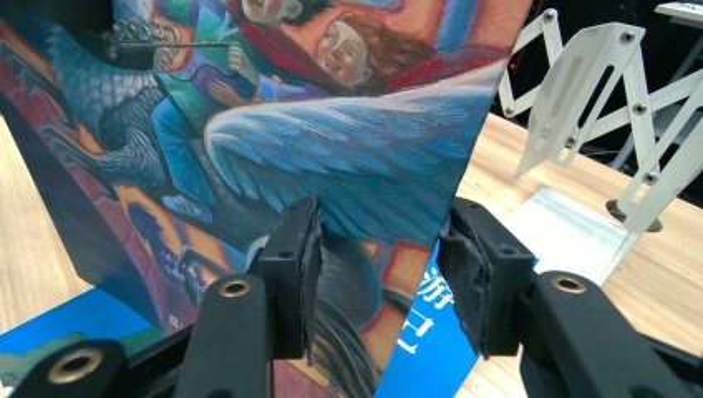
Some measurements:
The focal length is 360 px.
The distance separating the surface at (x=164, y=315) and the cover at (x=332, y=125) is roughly 16.5 centimeters.
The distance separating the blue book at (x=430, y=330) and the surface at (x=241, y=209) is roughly 15.8 centimeters.
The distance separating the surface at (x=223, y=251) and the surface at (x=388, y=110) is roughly 9.3 centimeters.
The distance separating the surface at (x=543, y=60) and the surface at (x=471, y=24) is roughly 211.1 centimeters.
